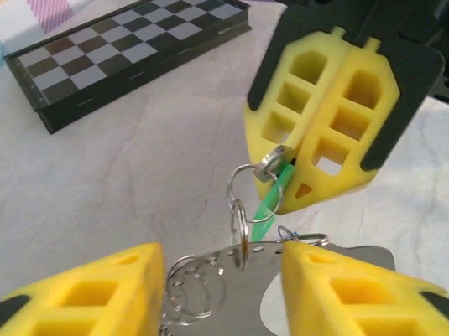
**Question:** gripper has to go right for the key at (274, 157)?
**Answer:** Yes.

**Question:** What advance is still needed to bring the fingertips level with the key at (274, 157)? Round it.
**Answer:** Along the tool axis, the key at (274, 157) sits beyond the tool tip by 3cm.

